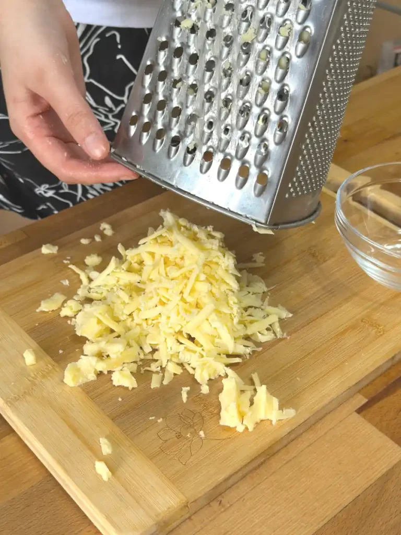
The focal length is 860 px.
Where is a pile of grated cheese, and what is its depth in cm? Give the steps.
Position in the image: (176, 318)
Edges: (70, 267), (293, 411)
Apparent size = sqrt((293 - 70)^2 + (411 - 267)^2) = 265 px
Actual size ≈ 17.0 cm
Depth = focal length * actual size / apparent size = 860 * 17.0 / 265 = 55.2 cm
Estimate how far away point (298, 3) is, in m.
0.464
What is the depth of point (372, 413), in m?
0.523
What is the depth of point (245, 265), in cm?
60.4
